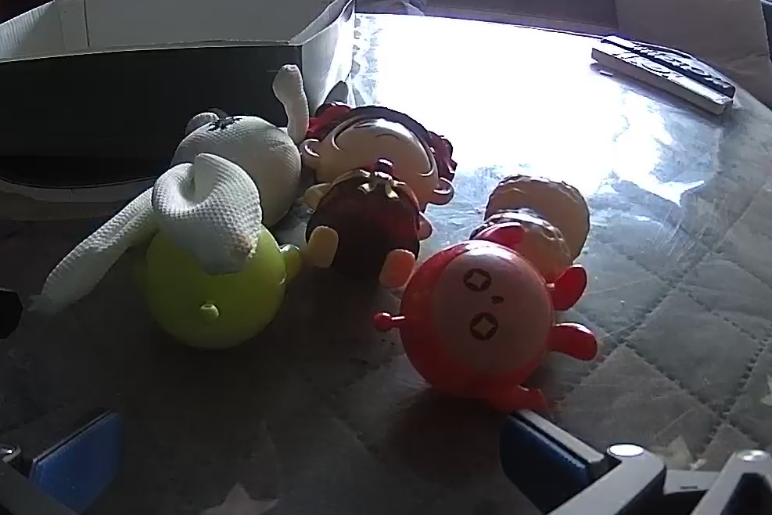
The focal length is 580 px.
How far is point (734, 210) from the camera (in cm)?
28.5
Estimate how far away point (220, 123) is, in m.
0.215
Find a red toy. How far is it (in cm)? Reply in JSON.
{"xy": [475, 319], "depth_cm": 15.4}
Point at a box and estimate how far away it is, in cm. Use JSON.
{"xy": [101, 76], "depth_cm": 29.7}
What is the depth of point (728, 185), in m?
0.310
